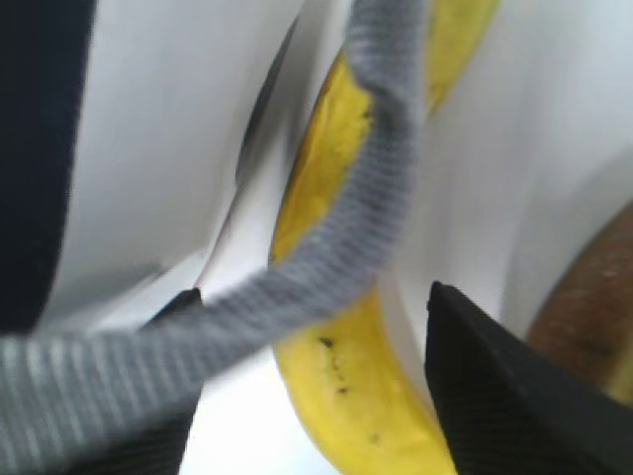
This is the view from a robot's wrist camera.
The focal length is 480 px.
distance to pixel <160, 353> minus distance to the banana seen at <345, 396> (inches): -2.3
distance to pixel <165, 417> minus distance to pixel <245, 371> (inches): -3.7
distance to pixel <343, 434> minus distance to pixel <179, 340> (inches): 1.9
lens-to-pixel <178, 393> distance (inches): 3.9
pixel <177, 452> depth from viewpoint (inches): 4.0
